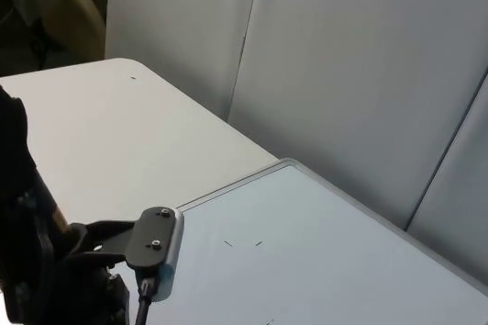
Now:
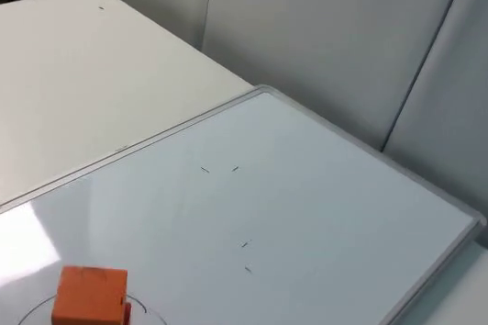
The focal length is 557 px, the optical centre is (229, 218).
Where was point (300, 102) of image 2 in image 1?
[323, 176]
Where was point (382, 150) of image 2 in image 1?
[405, 229]
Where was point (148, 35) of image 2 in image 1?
[176, 105]
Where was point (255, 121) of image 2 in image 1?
[279, 195]
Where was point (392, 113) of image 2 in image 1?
[416, 193]
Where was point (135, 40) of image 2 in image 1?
[164, 110]
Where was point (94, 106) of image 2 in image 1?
[121, 174]
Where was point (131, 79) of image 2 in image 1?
[158, 148]
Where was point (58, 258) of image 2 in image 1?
out of view
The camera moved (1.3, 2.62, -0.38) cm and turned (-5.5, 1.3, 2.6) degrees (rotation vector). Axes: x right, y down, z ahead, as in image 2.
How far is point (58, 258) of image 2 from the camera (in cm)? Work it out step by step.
In image 1: out of view, so can't triangulate
Depth by eye ≈ 57.9 cm
